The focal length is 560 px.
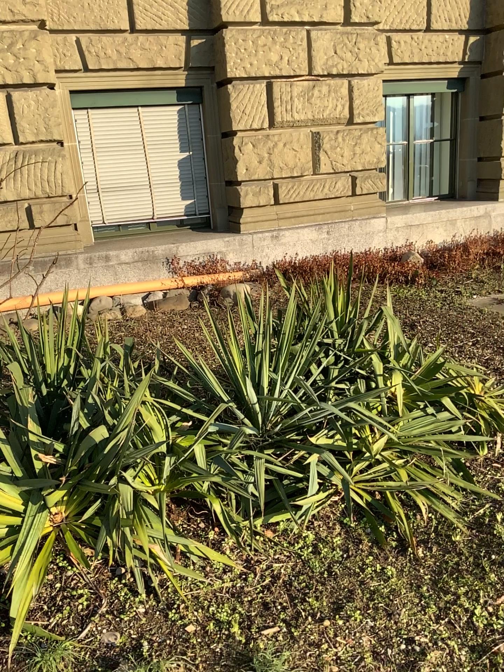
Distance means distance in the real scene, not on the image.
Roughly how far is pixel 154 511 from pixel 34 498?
17.5 inches

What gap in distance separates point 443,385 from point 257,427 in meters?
1.06

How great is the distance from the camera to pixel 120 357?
6.96 ft

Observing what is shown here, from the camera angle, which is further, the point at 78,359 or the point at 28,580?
the point at 78,359

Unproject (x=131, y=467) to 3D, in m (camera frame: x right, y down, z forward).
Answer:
(-0.46, 0.53, 2.13)

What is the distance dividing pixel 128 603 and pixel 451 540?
1.20m

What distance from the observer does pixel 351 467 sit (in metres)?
2.35

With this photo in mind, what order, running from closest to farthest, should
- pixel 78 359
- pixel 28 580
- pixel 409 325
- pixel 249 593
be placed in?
pixel 28 580, pixel 249 593, pixel 78 359, pixel 409 325

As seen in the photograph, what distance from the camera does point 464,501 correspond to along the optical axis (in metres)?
2.26

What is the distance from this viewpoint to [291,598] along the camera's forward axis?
6.11 feet

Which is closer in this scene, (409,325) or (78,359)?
(78,359)

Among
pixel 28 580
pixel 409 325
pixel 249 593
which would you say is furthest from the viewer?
pixel 409 325

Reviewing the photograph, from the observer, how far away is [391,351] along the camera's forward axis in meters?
2.61

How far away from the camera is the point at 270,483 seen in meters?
2.40

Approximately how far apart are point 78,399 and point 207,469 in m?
0.59

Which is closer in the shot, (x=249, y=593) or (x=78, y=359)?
(x=249, y=593)

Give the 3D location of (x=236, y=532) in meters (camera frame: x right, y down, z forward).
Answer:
(-0.06, 0.79, 2.15)

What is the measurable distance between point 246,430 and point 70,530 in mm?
751

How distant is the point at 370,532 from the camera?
7.07 feet

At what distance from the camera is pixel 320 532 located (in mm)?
2148

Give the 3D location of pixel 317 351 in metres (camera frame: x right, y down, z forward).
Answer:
(0.31, 0.11, 2.58)

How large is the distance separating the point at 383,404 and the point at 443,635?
3.12ft

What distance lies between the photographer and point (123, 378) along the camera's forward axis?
2098 millimetres
